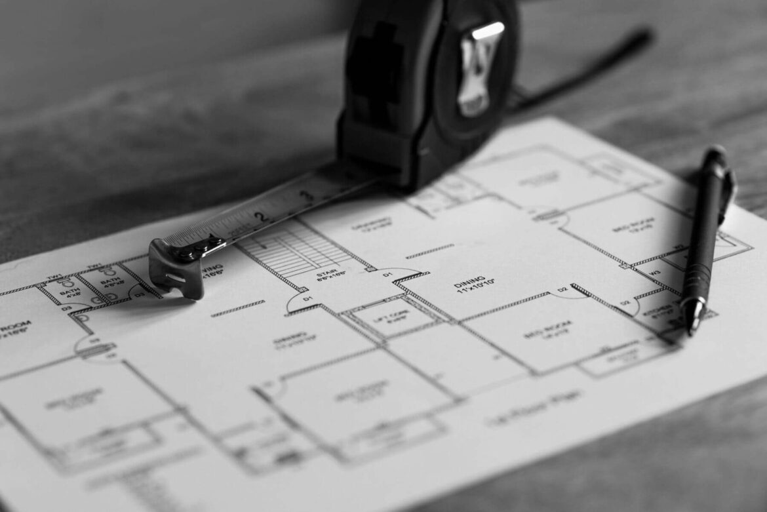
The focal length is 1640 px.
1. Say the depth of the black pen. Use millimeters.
823 millimeters
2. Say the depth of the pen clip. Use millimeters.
887 millimeters
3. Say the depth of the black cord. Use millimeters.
1055 millimeters
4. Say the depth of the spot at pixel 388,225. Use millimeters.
863 millimeters
